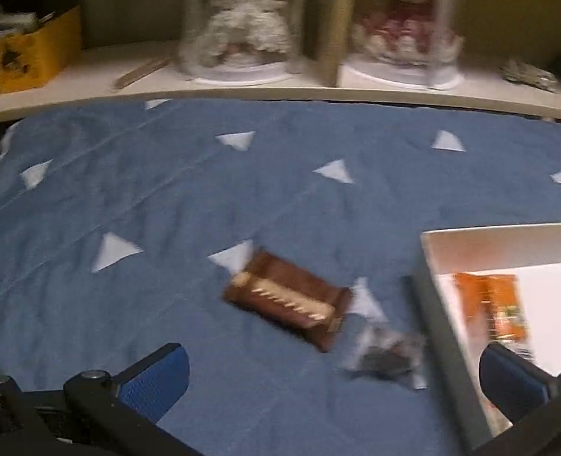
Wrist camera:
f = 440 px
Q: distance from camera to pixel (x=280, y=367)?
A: 290 millimetres
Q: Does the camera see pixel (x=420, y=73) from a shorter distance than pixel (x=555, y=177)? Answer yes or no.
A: no
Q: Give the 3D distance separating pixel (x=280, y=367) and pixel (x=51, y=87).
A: 541 millimetres
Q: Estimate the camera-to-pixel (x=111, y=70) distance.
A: 605 millimetres
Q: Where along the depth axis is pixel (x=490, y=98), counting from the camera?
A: 575 millimetres
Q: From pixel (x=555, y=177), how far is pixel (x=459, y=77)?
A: 244 millimetres
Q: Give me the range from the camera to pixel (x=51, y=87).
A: 572 millimetres
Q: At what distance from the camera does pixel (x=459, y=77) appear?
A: 620 millimetres
